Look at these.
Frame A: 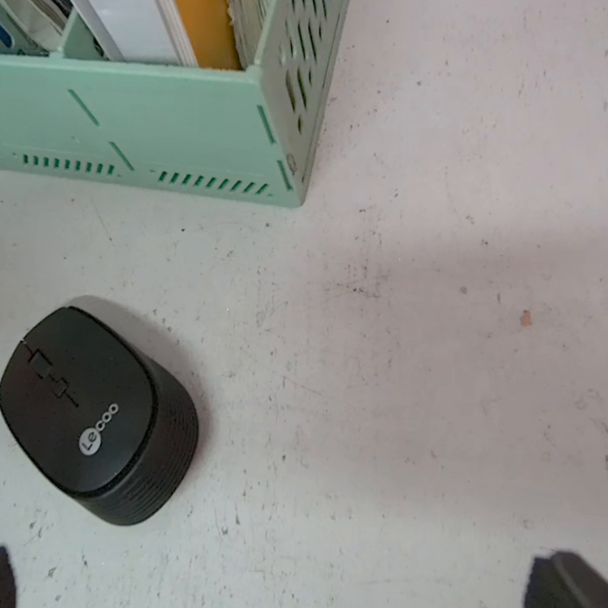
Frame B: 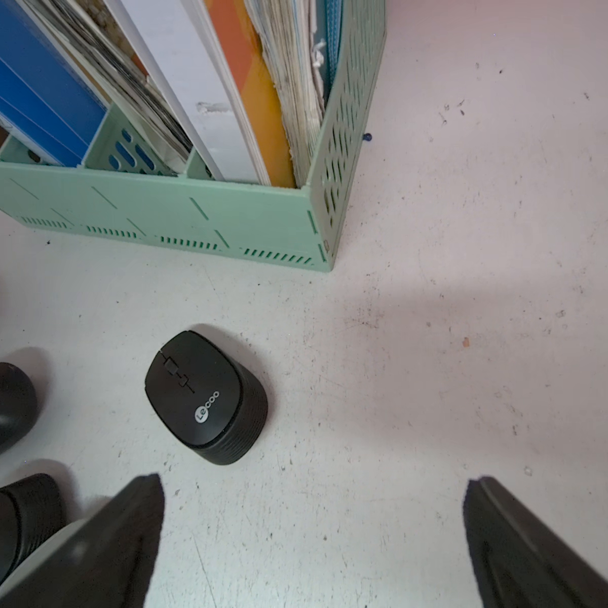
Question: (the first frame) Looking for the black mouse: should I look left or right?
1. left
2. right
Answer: 1

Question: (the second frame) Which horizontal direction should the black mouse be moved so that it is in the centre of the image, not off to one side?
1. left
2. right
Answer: 2

